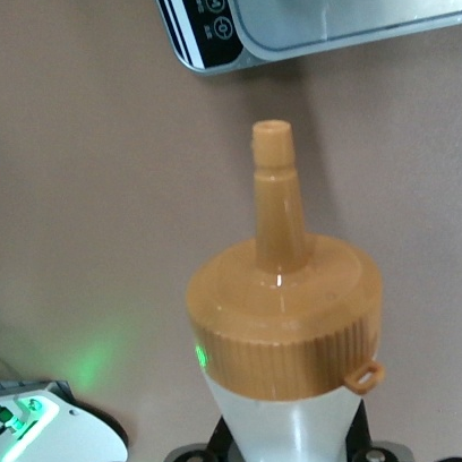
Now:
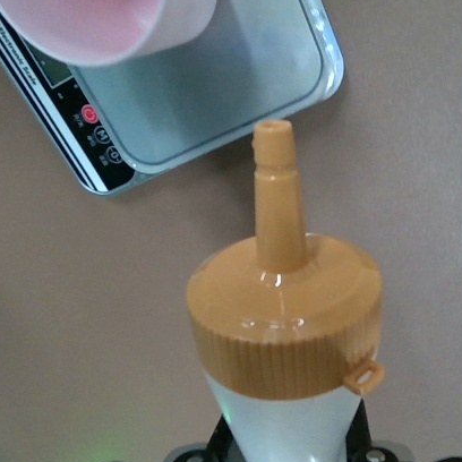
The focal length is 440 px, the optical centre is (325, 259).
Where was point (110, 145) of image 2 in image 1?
[221, 15]
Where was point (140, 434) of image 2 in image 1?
[170, 324]
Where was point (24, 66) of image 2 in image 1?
out of view
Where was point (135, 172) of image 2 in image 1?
[242, 53]
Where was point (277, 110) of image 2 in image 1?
[431, 19]
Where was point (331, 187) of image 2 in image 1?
[445, 118]
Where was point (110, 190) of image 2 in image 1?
[206, 68]
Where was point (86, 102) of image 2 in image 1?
out of view
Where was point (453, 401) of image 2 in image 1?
out of view
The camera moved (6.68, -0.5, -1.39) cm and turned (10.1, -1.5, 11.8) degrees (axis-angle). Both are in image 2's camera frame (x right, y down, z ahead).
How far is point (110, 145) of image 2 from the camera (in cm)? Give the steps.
In image 1: (221, 15)
Lens distortion: small
Without the rotation = (221, 15) rotated by (-10.1, 1.5, -11.8) degrees = (204, 131)
Shift in x = 204 - 110 = 94 px
Pixels from centre = 204 - 325 = -121 px
Depth = (focal length × move right - pixels from centre × move ahead) / shift = (440 × 6.68 - (-121) × (-1.39)) / 94 = (2939.2 - 168.19) / 94 = 2771.01 / 94 = 29.5 cm
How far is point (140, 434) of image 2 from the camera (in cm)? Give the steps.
In image 1: (170, 324)
Lens distortion: small
Without the rotation = (170, 324) rotated by (-10.1, 1.5, -11.8) degrees = (201, 436)
Shift in x = 201 - 140 = 61 px
Pixels from centre = 201 - 325 = -124 px
Depth = (focal length × move right - pixels from centre × move ahead) / shift = (440 × 6.68 - (-124) × (-1.39)) / 61 = (2939.2 - 172.36) / 61 = 2766.84 / 61 = 45.4 cm
